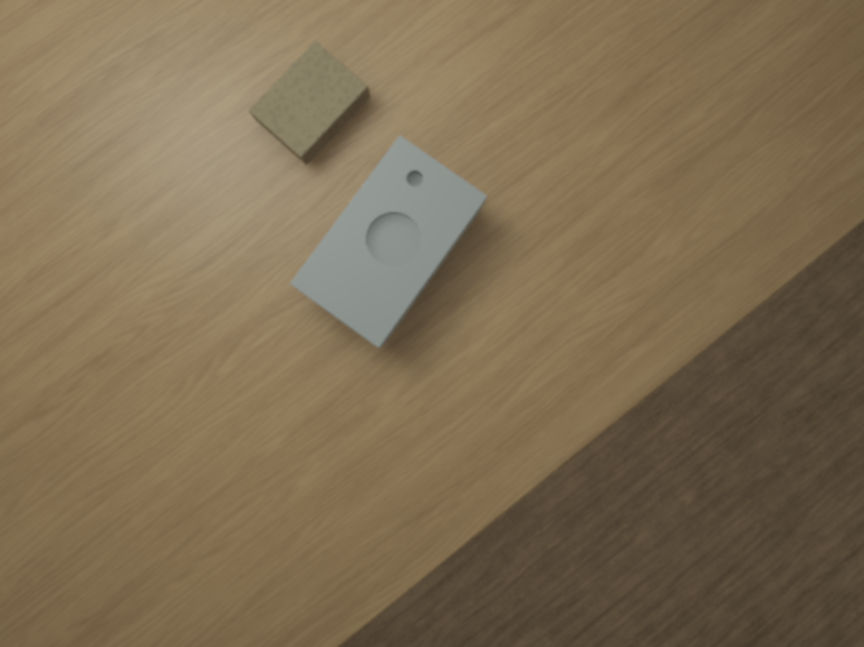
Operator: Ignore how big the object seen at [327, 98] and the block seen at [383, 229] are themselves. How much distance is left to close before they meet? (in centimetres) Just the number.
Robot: 6
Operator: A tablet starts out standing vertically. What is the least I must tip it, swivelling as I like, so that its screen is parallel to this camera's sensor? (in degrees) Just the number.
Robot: 89
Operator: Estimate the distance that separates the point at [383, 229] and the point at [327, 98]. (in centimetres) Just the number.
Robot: 13
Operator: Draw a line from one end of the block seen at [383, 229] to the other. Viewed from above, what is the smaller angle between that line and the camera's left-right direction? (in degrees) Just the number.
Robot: 55
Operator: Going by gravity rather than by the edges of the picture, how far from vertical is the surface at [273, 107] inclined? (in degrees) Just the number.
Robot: 90
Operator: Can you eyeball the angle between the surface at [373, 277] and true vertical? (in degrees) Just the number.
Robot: 90
